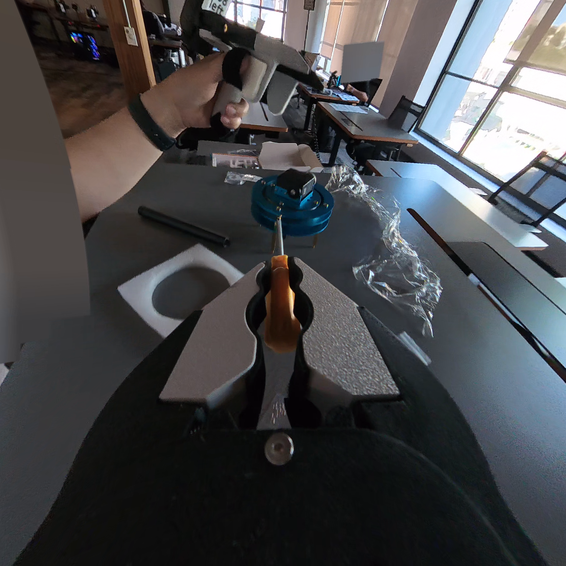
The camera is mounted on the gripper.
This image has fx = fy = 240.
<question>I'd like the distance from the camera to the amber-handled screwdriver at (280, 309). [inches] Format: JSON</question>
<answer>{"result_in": 4.8}</answer>
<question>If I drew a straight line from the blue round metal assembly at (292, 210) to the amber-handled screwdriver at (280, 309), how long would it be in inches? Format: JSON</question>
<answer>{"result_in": 8.8}</answer>
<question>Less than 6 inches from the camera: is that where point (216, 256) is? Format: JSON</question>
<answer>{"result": false}</answer>
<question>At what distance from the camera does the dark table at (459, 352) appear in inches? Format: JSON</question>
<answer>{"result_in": 11.4}</answer>
